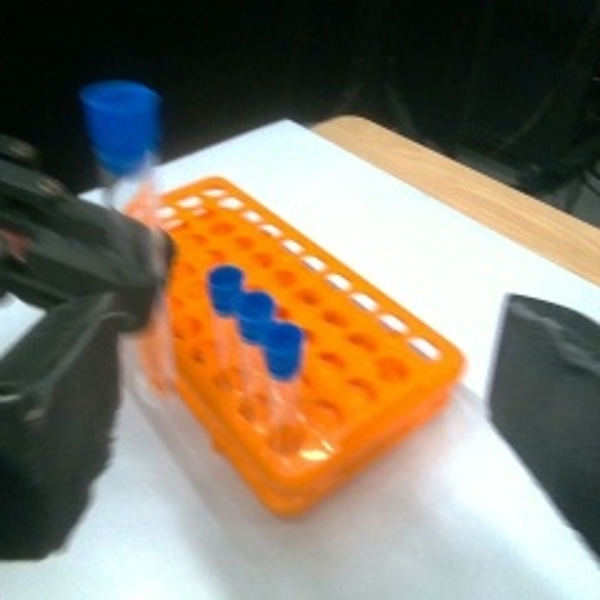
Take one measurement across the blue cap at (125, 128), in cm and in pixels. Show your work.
Actual span: about 2.4 cm
Edge pixels: (116, 81), (134, 172)
Span in pixels = sqrt((134 - 116)^2 + (172 - 81)^2) = 93 px
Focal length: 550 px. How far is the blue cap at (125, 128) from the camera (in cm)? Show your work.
Distance = focal length * actual span / span in pixels = 550 * 2.4 / 93 = 14.2 cm
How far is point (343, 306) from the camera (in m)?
0.309
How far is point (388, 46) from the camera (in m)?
1.485
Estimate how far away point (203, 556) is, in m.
0.258
